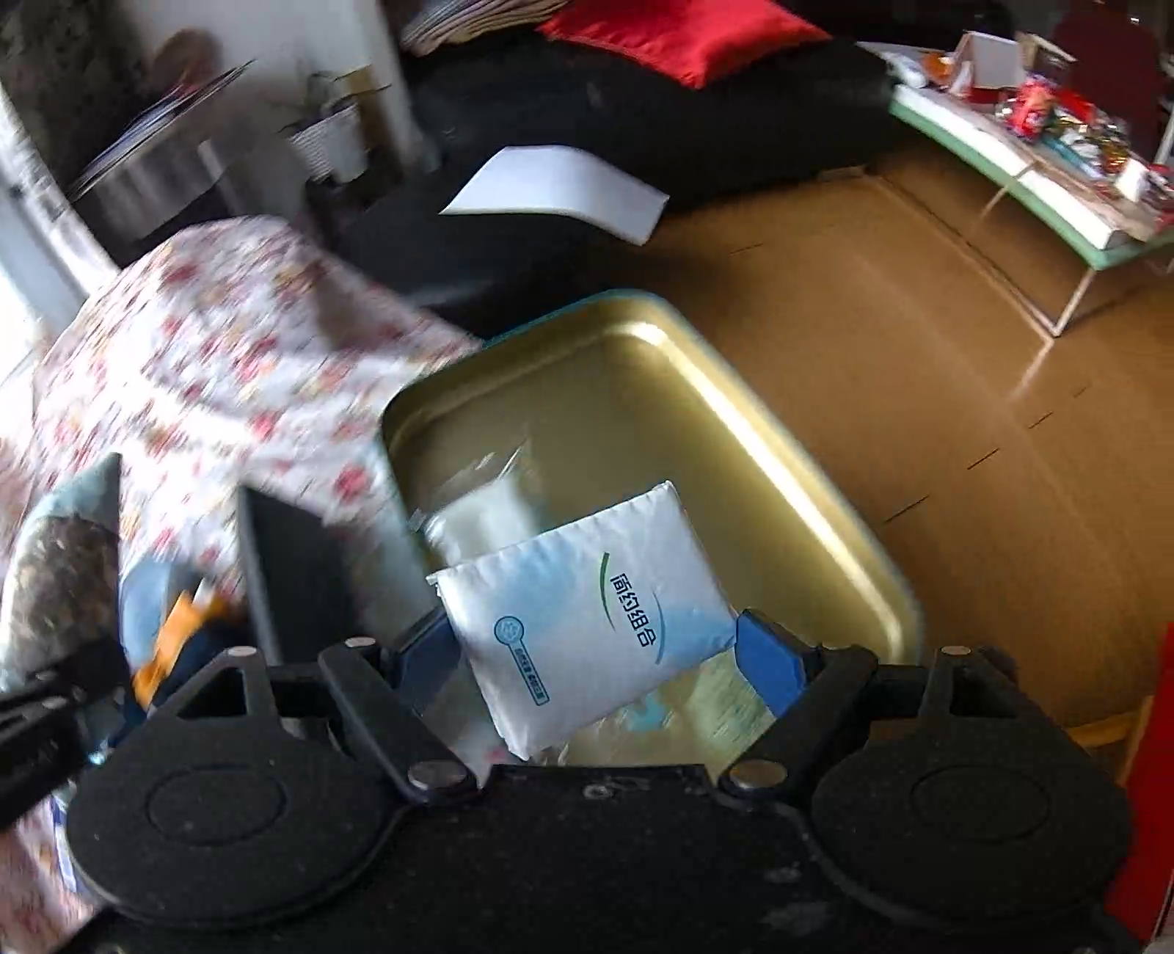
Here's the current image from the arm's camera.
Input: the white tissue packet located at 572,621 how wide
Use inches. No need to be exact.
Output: 2 in.
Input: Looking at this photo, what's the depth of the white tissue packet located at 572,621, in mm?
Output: 129 mm.
